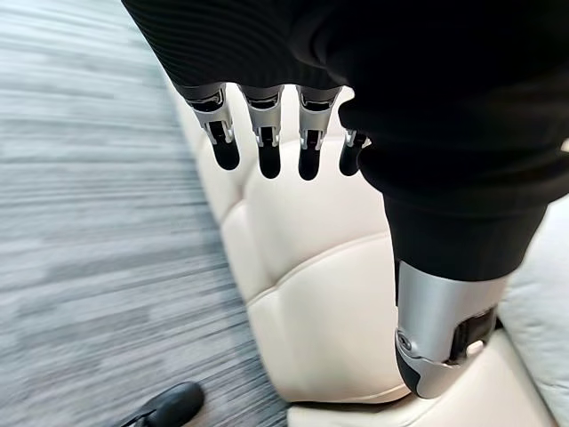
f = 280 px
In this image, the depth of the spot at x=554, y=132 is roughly 1.9in.
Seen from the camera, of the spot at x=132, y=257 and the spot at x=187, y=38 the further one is the spot at x=132, y=257.
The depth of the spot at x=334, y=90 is 4.4in.
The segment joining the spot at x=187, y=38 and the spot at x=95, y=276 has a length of 25.6in.
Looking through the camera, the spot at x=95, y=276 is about 22.7in away.
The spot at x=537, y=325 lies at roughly 15.1in from the camera.
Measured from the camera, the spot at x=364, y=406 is 14.4in away.
